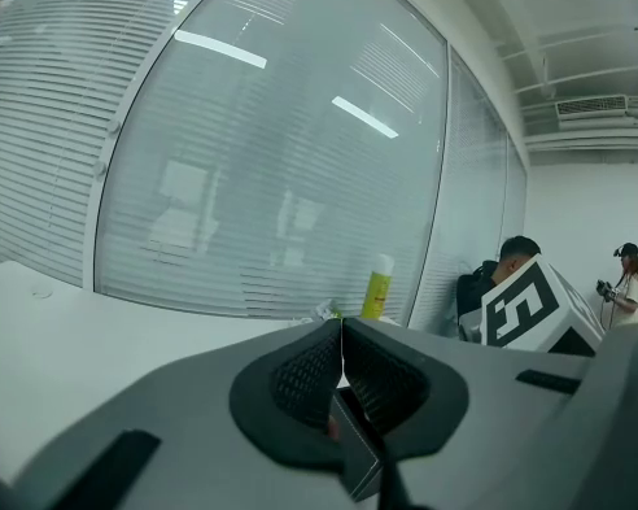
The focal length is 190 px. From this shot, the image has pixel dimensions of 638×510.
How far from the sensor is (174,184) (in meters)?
0.38

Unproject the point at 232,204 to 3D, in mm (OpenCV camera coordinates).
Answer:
(-209, -117, 442)

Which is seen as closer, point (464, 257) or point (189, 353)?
point (189, 353)

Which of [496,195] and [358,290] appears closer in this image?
[358,290]

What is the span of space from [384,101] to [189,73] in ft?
2.02

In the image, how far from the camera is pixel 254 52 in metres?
0.35

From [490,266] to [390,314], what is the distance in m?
0.67

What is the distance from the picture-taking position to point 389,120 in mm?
569

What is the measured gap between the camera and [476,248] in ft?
3.42

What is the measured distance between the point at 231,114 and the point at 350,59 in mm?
452

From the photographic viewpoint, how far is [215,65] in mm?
327

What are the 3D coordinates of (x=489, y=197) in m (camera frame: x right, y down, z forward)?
(1.185, -0.365, 1.037)

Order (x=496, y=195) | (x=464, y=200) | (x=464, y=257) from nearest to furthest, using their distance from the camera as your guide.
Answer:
1. (x=464, y=200)
2. (x=464, y=257)
3. (x=496, y=195)

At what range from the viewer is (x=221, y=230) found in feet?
1.46

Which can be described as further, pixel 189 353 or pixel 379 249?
pixel 379 249

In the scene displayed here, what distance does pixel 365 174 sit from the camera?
57.6 cm

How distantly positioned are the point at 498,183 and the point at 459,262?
844mm

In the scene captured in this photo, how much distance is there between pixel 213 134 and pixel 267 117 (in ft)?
0.47

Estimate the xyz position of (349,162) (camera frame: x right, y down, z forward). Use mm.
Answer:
(90, -278, 545)

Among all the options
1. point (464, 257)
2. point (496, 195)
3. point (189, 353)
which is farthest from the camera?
point (496, 195)

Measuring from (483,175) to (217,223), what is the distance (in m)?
1.47

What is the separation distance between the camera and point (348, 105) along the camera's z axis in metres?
0.50

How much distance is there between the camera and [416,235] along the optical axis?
739mm
